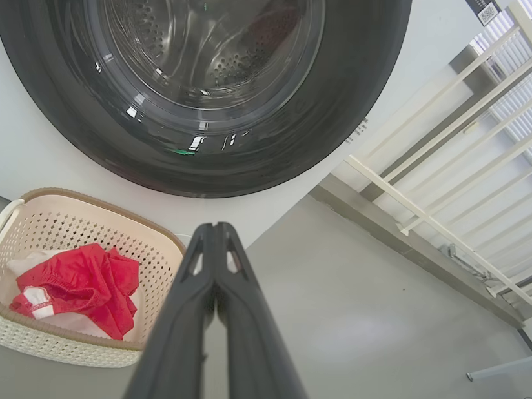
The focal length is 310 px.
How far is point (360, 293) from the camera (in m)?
1.130
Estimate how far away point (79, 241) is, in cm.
55.5
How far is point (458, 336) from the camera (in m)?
1.358
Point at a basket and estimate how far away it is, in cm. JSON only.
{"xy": [56, 342], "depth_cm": 36.8}
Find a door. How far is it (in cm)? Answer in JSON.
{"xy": [199, 48], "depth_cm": 44.8}
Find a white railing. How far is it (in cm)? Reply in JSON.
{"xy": [490, 164], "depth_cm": 150.6}
